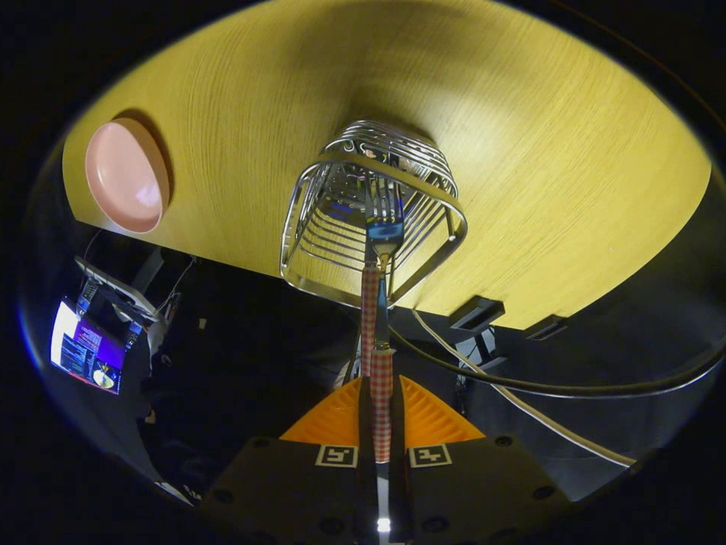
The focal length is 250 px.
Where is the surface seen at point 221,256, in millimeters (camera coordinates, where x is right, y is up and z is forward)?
(-204, 27, 315)

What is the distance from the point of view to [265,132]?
0.513 ft

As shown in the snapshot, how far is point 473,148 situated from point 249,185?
19.5 cm

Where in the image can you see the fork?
(386, 219)

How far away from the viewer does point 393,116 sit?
13.5 cm

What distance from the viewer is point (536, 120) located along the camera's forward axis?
0.107 m

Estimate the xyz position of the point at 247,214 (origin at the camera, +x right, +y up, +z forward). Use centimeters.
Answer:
(-12.4, 7.1, 23.9)

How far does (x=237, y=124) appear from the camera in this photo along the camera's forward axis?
14.8 cm

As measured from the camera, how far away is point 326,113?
14.1 centimetres

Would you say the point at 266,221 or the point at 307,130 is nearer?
the point at 307,130

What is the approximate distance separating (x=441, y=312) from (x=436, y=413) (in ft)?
0.869

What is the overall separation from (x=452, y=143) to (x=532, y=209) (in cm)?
9.8

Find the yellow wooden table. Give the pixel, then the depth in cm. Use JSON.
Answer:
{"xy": [536, 174], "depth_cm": 14.4}

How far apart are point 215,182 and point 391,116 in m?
0.181

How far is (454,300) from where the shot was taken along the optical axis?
31.2cm

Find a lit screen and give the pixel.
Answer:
(83,351)

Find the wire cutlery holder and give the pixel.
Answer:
(302, 219)

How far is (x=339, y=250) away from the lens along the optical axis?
0.272 m

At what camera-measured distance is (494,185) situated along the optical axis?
16.5cm

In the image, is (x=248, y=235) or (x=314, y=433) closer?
(x=314, y=433)

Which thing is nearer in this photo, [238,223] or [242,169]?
[242,169]

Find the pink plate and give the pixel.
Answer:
(125,178)
